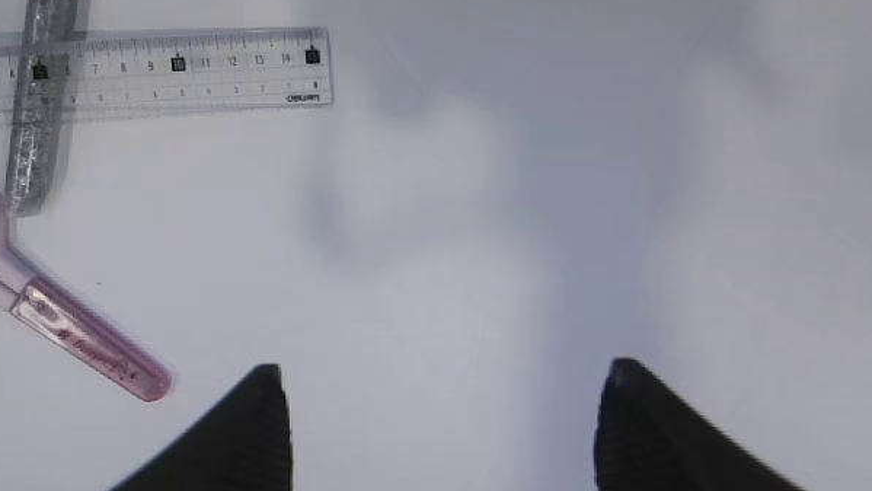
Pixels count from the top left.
Q: Which one's nearer to the gripper jaws — the ruler or the pink scissors?
A: the ruler
